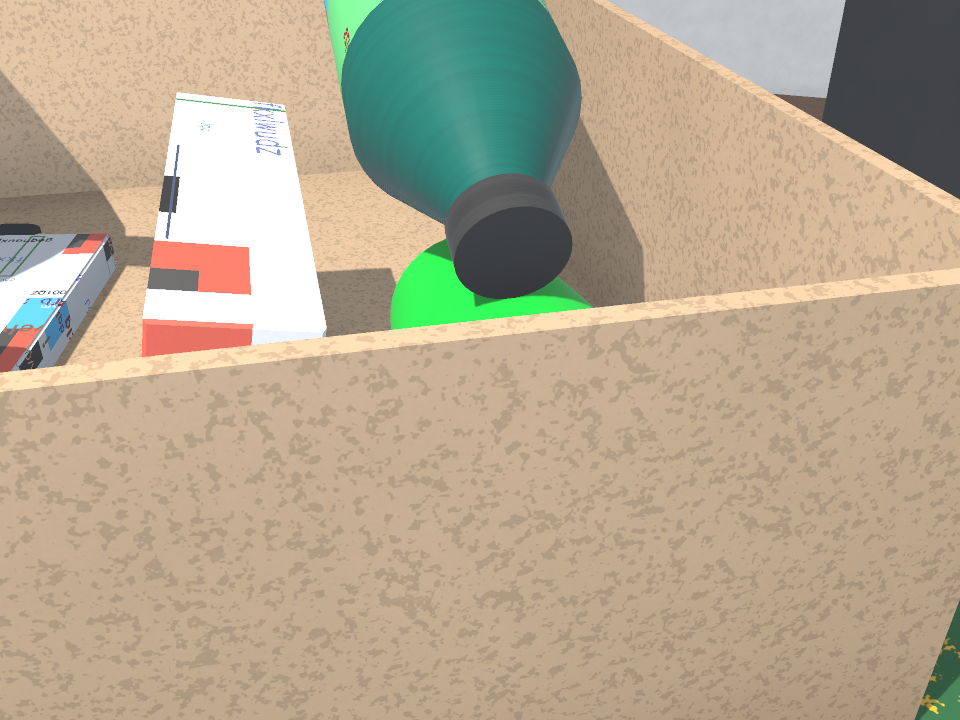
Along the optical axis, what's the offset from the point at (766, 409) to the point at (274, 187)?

10.6 centimeters

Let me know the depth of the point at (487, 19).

24.5 centimeters

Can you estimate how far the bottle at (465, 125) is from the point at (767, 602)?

13.4 centimeters

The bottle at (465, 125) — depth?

23.8 centimeters

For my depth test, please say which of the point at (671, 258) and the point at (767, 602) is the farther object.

the point at (671, 258)

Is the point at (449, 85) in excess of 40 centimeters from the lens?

no

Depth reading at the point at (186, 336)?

19.2 centimeters

